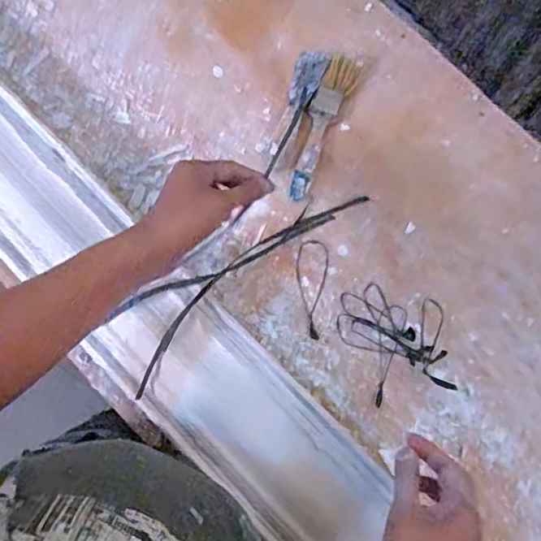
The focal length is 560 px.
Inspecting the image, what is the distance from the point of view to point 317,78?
0.713 metres

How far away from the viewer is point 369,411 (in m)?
0.638

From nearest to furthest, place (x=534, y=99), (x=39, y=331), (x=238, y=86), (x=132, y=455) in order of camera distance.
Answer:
1. (x=39, y=331)
2. (x=132, y=455)
3. (x=238, y=86)
4. (x=534, y=99)

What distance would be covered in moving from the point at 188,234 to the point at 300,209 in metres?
0.224

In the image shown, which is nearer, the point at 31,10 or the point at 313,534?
the point at 313,534

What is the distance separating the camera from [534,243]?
698 mm

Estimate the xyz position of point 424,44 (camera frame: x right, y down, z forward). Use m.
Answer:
(0.206, -0.303, 0.754)

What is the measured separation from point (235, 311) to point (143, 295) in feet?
0.371

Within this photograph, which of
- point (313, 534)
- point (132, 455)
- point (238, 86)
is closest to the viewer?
point (132, 455)

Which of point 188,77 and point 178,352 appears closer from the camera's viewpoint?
point 178,352

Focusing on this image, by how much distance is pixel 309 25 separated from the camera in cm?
75.0

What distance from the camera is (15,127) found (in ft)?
2.128

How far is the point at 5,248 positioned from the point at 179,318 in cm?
21.2

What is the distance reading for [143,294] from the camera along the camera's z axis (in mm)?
599

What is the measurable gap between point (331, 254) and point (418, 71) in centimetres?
27.8

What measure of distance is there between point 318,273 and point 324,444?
0.650 ft

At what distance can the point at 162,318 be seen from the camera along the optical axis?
1.955ft

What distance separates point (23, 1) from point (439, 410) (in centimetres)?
73.0

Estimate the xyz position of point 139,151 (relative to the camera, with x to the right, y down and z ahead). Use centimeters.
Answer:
(-16.2, -14.7, 69.5)

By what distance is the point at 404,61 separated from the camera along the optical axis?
0.741m

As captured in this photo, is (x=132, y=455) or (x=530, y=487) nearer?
(x=132, y=455)

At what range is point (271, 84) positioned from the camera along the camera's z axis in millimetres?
726

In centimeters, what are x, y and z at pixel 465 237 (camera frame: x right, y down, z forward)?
(23.8, -4.0, 69.1)
